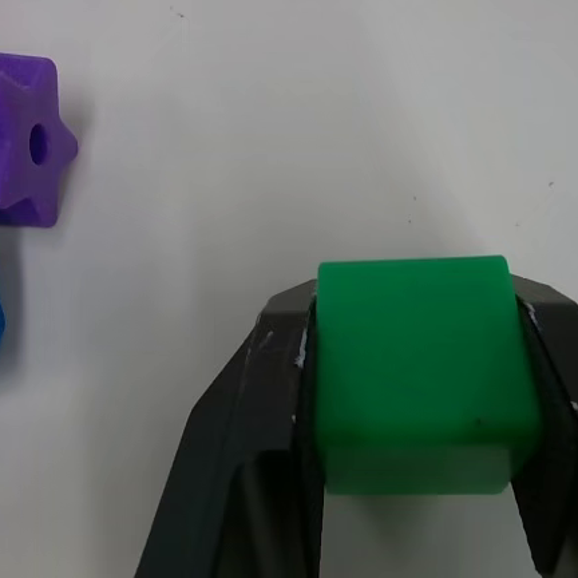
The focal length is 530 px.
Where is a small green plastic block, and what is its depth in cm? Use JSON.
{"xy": [427, 410], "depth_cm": 6.7}
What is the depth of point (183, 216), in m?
0.114
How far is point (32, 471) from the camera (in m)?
0.087
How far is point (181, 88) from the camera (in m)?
0.130
